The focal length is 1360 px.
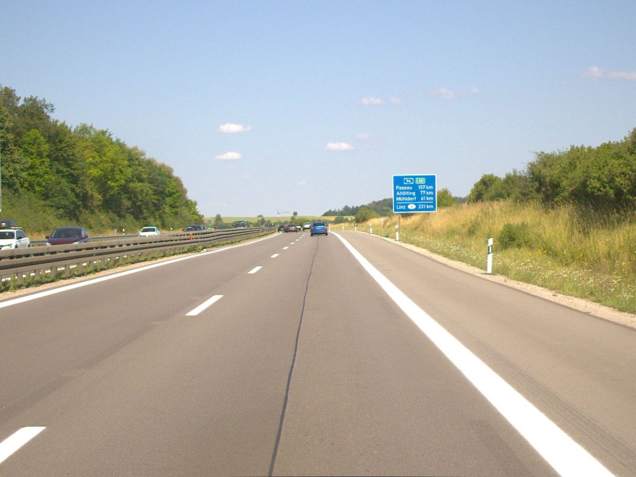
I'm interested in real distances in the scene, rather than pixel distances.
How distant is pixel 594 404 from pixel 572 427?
1323 mm

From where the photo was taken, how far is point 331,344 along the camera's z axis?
16.7m

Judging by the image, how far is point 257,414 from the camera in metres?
10.5

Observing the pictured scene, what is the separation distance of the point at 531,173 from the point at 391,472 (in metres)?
61.7

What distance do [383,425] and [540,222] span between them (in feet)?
159

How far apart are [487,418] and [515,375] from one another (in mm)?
2941

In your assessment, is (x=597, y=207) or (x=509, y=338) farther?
(x=597, y=207)

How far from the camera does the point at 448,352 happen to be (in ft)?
51.8

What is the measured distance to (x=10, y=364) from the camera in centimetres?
1432

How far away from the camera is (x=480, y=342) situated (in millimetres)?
16887

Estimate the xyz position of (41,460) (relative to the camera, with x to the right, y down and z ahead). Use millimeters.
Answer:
(-1738, 1384, 8584)

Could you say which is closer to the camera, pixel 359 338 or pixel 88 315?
pixel 359 338

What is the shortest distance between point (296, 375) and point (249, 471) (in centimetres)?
494

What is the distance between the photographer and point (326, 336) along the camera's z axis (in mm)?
17749

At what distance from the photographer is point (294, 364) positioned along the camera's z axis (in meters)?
14.3

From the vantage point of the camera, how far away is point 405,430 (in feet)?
32.5

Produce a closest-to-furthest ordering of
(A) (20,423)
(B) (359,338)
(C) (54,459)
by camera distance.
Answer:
(C) (54,459)
(A) (20,423)
(B) (359,338)

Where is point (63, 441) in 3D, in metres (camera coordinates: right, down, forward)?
(-1.73, 1.37, 9.27)

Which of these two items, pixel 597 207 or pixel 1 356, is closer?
pixel 1 356

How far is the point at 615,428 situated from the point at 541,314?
1212cm

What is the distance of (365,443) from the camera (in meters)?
9.21

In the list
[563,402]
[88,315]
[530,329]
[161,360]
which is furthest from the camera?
[88,315]

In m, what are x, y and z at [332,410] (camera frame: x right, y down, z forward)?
(0.11, 1.36, 10.87)
